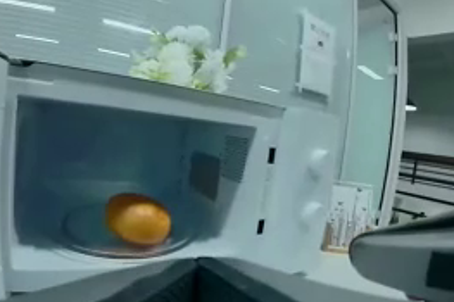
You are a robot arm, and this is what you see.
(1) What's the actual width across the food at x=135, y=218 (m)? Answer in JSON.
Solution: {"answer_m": 0.081}
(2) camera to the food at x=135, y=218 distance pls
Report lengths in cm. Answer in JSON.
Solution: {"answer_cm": 30.4}
